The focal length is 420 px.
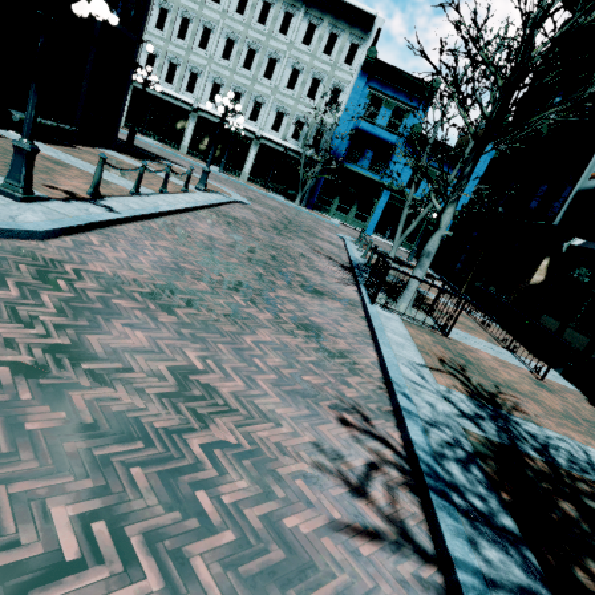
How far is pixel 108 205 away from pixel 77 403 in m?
6.55

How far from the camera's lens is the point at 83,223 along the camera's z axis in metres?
6.99

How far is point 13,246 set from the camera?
5.50 m

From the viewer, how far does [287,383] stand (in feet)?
16.2

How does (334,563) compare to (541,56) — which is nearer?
(334,563)

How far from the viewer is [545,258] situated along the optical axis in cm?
1479

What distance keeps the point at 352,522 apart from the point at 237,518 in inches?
37.6

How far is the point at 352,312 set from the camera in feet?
30.4

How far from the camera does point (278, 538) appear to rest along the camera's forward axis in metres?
2.77

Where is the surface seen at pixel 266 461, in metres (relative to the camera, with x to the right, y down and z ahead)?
(-0.26, 1.38, 3.47)

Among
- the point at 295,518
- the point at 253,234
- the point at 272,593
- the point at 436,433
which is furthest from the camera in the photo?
the point at 253,234

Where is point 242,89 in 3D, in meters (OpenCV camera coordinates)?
(-3.99, -15.00, 32.06)

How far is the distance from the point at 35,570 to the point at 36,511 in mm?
355

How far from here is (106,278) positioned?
5.72 meters

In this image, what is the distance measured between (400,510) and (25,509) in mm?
2773

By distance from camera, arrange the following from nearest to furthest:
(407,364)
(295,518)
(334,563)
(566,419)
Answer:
(334,563), (295,518), (407,364), (566,419)

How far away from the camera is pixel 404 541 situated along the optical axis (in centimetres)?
321

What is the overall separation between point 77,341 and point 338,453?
8.83ft

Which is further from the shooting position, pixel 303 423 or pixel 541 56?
pixel 541 56

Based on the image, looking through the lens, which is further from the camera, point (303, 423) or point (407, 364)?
point (407, 364)

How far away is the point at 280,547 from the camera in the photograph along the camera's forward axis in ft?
8.87

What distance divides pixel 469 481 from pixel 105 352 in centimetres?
381

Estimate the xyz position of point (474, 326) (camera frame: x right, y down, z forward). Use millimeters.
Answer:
(5669, 949, 13456)
